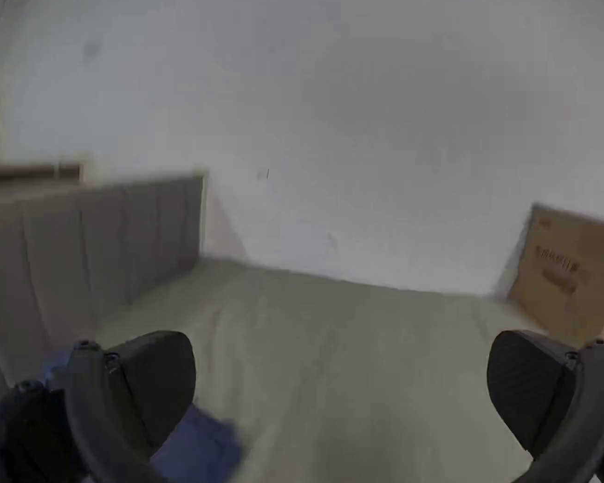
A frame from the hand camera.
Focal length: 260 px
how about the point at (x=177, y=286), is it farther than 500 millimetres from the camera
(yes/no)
Yes.
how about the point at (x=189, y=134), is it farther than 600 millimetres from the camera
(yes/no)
Yes.
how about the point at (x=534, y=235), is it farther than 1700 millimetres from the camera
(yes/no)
No.
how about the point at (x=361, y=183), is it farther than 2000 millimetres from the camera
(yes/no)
No.
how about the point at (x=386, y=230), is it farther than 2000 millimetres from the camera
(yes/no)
No.
